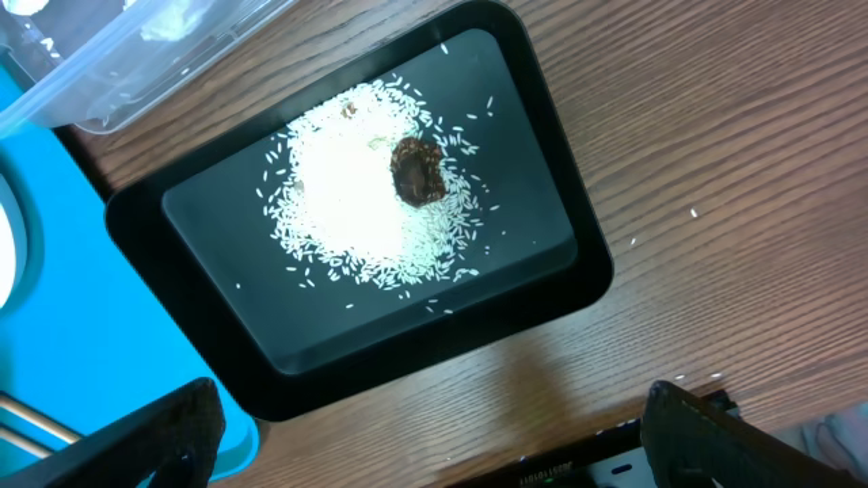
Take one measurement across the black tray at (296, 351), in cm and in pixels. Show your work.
Real size ≈ 28.0 cm
Edges: (188, 334), (563, 133)
Apparent size = √((563 - 188)² + (334 - 133)²) = 425 px
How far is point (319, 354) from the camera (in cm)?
34.1
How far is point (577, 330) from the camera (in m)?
0.325
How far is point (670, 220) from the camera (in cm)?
29.3
